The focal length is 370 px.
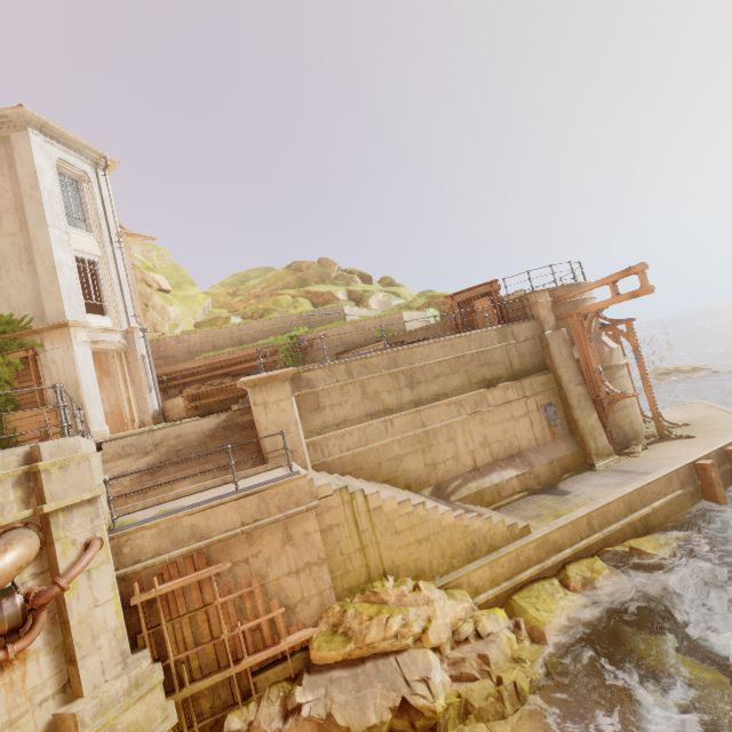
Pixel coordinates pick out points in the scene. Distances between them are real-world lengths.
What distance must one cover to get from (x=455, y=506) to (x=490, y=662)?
3.53m

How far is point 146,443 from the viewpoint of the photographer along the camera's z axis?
11.0 m

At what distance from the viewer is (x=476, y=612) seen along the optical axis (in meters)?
8.57

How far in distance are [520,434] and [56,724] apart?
13259mm

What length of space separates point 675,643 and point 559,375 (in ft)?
27.0

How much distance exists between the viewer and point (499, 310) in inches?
607

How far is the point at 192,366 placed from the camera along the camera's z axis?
17.6 m

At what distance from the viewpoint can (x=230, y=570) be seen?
7324mm

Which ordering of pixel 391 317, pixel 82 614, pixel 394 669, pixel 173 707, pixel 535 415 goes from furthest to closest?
pixel 391 317, pixel 535 415, pixel 394 669, pixel 173 707, pixel 82 614

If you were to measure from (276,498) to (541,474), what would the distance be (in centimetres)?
962

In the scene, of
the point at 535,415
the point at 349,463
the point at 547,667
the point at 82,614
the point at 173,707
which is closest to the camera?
the point at 82,614

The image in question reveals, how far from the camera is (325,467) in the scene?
10891 mm

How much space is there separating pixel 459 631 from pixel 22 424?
15836mm

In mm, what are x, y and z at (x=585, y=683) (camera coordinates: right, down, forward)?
(4418, 6402, 7383)

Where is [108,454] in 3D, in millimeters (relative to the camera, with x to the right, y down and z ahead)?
(-7526, 2586, 10680)

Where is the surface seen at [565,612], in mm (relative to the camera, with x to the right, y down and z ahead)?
(4699, 5803, 8617)

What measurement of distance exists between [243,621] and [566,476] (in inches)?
445

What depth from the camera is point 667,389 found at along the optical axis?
33.4 metres

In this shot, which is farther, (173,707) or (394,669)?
(394,669)

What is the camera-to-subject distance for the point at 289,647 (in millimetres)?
7477

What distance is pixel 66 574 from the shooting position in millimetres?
5461

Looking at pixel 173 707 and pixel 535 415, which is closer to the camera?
pixel 173 707

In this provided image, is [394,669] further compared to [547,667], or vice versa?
[547,667]
